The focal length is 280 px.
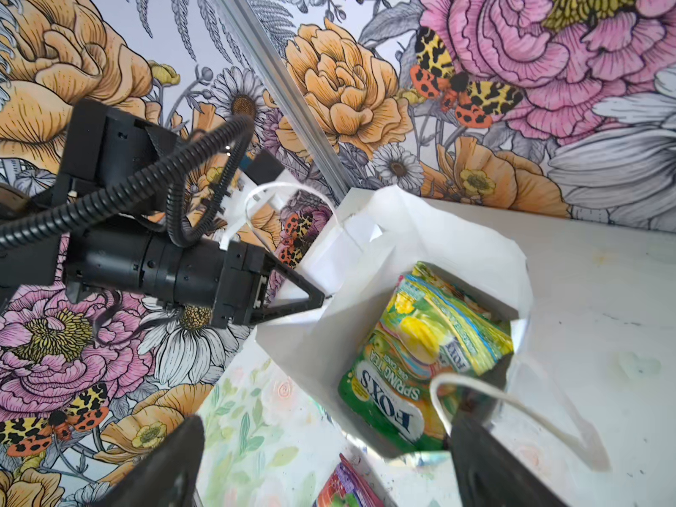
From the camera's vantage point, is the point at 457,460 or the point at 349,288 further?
the point at 349,288

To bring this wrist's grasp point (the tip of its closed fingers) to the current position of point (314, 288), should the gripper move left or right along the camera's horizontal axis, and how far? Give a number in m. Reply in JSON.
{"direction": "left", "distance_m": 0.021}

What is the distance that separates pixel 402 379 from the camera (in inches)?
11.20

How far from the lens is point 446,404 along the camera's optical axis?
0.843 ft

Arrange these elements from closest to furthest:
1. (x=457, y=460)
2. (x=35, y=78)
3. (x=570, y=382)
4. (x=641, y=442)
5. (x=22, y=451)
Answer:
(x=457, y=460) < (x=641, y=442) < (x=570, y=382) < (x=35, y=78) < (x=22, y=451)

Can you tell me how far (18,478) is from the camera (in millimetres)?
445

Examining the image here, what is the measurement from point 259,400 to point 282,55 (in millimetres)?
612

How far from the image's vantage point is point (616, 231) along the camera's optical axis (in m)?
0.41

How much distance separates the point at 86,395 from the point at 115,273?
1.487 ft

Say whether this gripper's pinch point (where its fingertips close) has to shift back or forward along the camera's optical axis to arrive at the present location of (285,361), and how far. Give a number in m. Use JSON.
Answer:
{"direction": "forward", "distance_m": 0.171}

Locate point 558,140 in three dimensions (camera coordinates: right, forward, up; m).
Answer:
(0.280, 0.377, 0.133)

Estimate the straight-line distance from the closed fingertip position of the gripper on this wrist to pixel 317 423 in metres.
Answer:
0.42

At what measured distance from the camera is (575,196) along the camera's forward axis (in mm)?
423

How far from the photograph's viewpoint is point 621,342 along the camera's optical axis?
341 millimetres

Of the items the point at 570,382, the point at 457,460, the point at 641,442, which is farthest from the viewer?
the point at 570,382

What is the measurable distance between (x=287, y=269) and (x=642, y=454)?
1.288 feet

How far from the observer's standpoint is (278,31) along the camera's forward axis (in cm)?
50.5

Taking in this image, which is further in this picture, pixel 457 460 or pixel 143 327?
pixel 143 327

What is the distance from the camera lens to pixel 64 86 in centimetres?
39.0

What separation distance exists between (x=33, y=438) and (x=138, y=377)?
0.533 feet

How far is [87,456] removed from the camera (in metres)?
0.51

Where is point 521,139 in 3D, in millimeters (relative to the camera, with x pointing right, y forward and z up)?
(250, 403, 144)

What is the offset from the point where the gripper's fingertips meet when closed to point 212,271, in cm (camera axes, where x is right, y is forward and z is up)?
(-10.1, 13.6, 4.0)

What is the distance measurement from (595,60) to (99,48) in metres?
0.61

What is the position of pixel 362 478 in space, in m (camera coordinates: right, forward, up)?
(0.032, 0.370, -0.281)

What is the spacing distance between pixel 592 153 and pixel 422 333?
30.7 cm

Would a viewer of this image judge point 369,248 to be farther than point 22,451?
No
